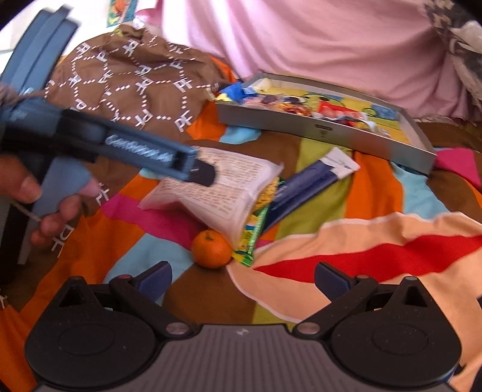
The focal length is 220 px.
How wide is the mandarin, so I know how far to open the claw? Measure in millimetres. Roughly 37 millimeters
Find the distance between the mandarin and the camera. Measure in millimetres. Roughly 182 millimeters
